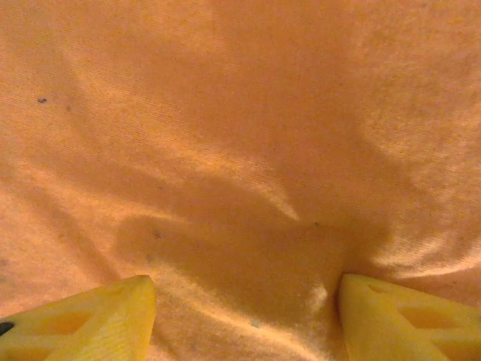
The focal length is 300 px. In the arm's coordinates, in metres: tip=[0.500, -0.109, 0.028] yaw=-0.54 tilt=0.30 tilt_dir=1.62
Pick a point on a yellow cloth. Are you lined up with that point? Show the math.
Yellow cloth: pixel (241, 152)
Going straight down, the gripper lands at: (247, 283)
Gap right in the image ~ -0.001 m
Gap up in the image ~ 0.043 m
Image right, in the arm's axes = (cos(yaw), sin(yaw)) = (cos(-0.54), sin(-0.54)) = (0.858, -0.514)
Image up, in the arm's axes = (-sin(yaw), cos(yaw)) = (0.514, 0.858)
Move = gap right * image right + gap up * image up = -0.001 * (0.858, -0.514) + 0.043 * (0.514, 0.858) = (0.021, 0.037) m
Target = tip + move = (0.500, -0.109) + (0.021, 0.037) = (0.521, -0.072) m
Length of the move = sqrt(0.021**2 + 0.037**2) = 0.043 m
Lined up (within 0.02 m)? 0.043 >= 0.02, so no
